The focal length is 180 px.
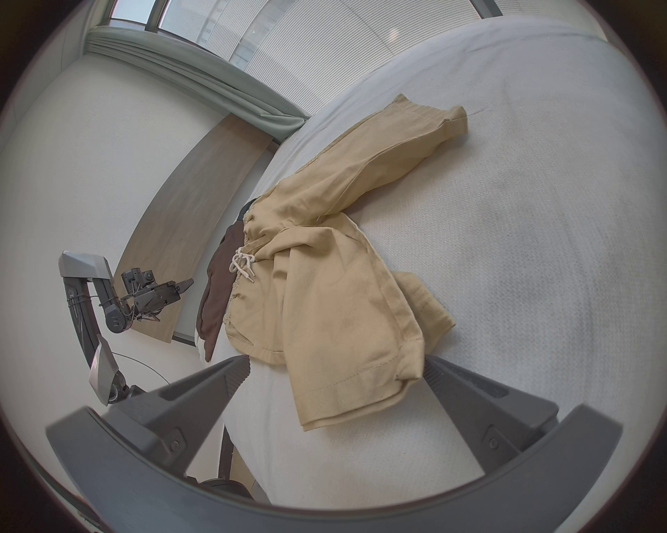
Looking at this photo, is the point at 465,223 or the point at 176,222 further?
the point at 176,222

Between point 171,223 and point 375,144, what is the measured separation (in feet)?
3.375

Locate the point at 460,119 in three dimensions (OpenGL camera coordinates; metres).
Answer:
(0.105, 0.122, -0.102)

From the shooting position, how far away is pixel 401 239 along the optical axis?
13.9cm

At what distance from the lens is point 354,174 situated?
15.5cm

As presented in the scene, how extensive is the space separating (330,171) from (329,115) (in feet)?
1.762

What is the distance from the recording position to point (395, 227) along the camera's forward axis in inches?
5.86

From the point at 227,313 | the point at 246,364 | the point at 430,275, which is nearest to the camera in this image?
the point at 246,364

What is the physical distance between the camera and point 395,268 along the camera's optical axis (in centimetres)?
13.4

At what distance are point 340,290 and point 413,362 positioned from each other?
85 millimetres

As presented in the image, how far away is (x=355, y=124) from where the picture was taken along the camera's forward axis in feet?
0.973

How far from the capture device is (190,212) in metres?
0.790

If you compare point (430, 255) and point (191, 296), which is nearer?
point (430, 255)

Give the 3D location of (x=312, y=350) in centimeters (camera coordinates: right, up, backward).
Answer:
(-1.5, -6.4, -12.9)

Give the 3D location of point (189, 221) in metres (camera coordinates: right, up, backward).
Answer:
(-0.761, 0.241, -0.785)

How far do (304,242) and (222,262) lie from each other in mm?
401

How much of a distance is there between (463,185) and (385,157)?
6.8cm

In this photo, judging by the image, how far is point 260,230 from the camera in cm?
31.5

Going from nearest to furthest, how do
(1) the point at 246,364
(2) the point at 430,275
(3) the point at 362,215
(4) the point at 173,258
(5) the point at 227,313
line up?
(1) the point at 246,364, (2) the point at 430,275, (3) the point at 362,215, (5) the point at 227,313, (4) the point at 173,258

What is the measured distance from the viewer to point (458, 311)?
0.292ft

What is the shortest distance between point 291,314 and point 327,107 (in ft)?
3.431

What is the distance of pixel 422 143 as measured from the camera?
0.122m

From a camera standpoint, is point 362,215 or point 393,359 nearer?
point 393,359
